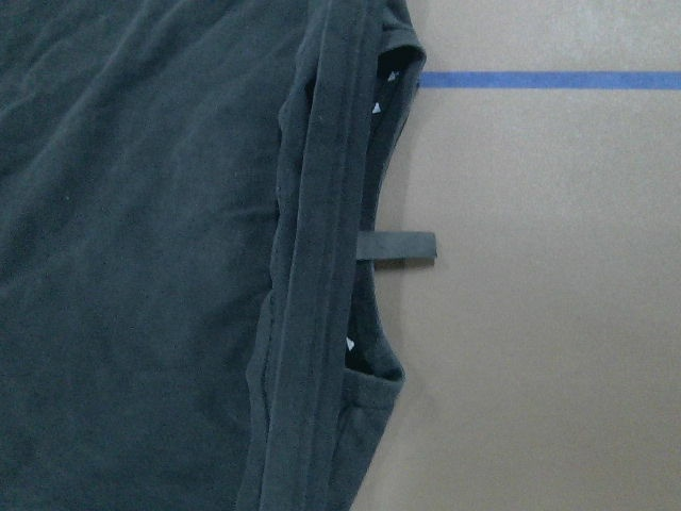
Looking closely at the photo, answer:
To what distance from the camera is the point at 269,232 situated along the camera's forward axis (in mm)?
277

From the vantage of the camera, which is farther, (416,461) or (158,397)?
(158,397)

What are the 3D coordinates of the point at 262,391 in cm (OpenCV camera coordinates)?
(-4.1, 7.1, 25.4)

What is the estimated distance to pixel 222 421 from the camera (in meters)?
0.26

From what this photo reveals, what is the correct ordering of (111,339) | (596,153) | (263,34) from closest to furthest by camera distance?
1. (596,153)
2. (111,339)
3. (263,34)

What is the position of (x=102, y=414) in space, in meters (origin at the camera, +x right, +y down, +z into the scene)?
(-0.131, 0.088, 0.269)

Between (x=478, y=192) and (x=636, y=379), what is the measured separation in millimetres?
116

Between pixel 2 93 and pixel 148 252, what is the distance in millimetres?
175

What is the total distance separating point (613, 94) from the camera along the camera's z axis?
0.840 ft

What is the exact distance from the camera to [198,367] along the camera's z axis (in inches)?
10.57

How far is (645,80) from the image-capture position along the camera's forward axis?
254 mm

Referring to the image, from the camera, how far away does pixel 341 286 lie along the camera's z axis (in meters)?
0.25

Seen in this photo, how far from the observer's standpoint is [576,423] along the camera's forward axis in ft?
0.75

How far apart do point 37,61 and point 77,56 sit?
0.03 metres

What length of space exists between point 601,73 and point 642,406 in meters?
0.17

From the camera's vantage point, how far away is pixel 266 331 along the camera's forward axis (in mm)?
259

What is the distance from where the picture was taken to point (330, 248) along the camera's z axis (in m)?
0.25

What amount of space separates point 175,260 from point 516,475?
0.21 meters

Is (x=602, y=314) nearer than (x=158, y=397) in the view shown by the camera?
Yes

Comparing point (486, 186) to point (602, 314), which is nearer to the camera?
point (602, 314)

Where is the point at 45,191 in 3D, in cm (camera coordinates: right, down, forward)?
(-19.1, -4.1, 31.7)

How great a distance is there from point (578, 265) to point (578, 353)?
4.3 centimetres

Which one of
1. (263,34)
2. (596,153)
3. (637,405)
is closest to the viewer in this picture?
(637,405)
